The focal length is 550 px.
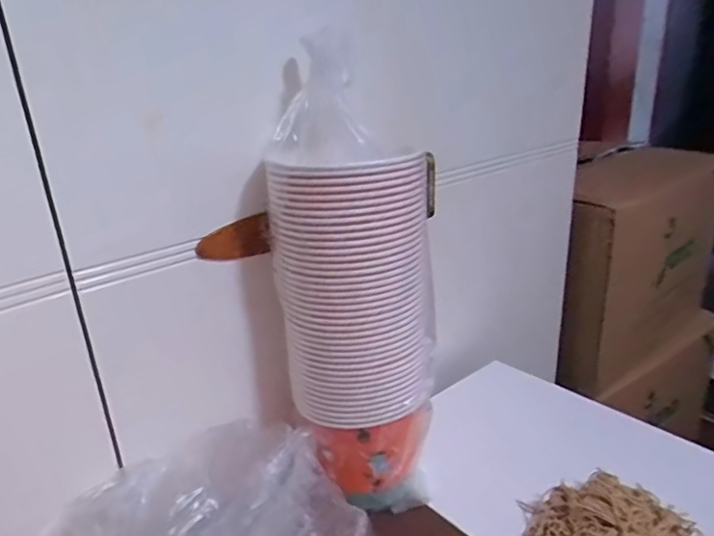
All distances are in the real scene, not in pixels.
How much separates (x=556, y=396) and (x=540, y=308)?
41.8 centimetres

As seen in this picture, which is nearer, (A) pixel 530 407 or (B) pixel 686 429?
(A) pixel 530 407

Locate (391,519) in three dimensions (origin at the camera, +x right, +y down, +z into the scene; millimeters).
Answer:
(43, 309, 681)

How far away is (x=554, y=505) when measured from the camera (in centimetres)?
64.6

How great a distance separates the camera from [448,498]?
46.67 inches

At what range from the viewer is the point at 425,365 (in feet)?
2.120

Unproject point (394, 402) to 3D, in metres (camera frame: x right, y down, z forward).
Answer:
(0.042, 0.151, 0.621)

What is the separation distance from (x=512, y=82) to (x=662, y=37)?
1512 millimetres

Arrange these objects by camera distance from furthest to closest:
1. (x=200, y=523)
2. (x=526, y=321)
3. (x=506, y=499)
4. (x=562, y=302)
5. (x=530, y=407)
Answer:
(x=526, y=321) > (x=562, y=302) > (x=506, y=499) > (x=530, y=407) > (x=200, y=523)

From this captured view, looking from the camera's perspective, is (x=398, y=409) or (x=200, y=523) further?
(x=398, y=409)

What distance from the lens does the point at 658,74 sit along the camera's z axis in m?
2.434

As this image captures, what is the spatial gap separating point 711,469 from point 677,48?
2.040 metres

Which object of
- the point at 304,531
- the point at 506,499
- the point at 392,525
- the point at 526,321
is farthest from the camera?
the point at 526,321

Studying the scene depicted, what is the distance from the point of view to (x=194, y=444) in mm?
595

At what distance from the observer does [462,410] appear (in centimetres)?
111.6

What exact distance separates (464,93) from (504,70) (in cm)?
15.4

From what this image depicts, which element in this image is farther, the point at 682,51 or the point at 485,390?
the point at 682,51

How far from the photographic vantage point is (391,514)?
2.251 ft

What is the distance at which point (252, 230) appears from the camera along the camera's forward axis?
66.9cm

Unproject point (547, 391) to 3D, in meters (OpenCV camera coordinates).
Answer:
(0.330, 0.214, 0.956)

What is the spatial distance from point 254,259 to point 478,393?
0.632 m

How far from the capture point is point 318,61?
0.587m

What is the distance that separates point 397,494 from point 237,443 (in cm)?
21.1
